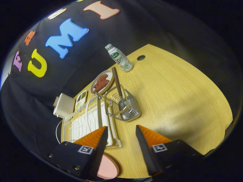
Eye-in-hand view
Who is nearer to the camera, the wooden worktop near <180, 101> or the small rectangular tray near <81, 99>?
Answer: The wooden worktop is closer.
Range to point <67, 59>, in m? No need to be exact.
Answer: Point <67, 59> sits about 0.52 m away.
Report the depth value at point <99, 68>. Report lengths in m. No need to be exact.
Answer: Point <99, 68> sits about 0.64 m away.
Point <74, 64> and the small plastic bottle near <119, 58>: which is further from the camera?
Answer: Point <74, 64>, by depth.
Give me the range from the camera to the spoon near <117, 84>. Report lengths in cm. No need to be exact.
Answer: It's 24 cm away.
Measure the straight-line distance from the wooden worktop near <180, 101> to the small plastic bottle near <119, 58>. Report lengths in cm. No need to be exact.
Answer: I get 33 cm.
